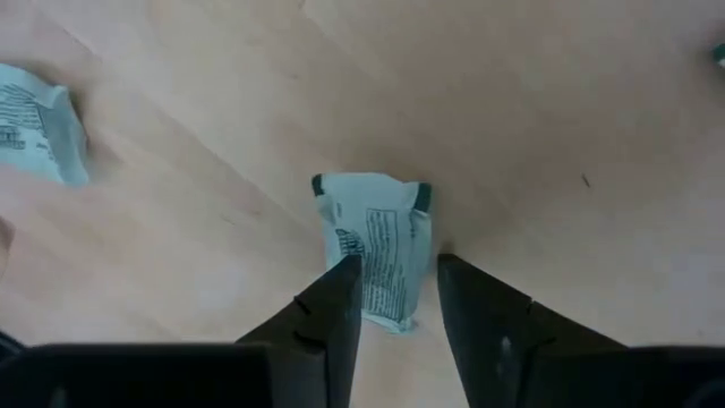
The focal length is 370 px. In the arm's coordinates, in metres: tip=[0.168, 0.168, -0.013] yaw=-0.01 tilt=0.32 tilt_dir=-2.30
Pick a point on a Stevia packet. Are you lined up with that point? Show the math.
Stevia packet: at (376, 257)
Where the gripper would land: (399, 268)
Offset right in the image ~ -0.006 m
Offset up in the image ~ 0.009 m
Image right, in the arm's axes = (cos(yaw), sin(yaw)) = (cos(-0.01), sin(-0.01)) = (1.000, -0.010)
Image up, in the arm's axes = (-sin(yaw), cos(yaw)) = (0.010, 1.000)
Move = offset right * image right + offset up * image up = -0.006 * (1.000, -0.010) + 0.009 * (0.010, 1.000) = (-0.006, 0.009) m
Goal = tip + move = (0.168, 0.168) + (-0.006, 0.009) = (0.162, 0.177) m
Length of the move = sqrt((-0.006)**2 + 0.009**2) = 0.011 m
Lined up (within 0.02 m)? 0.011 < 0.02, so yes
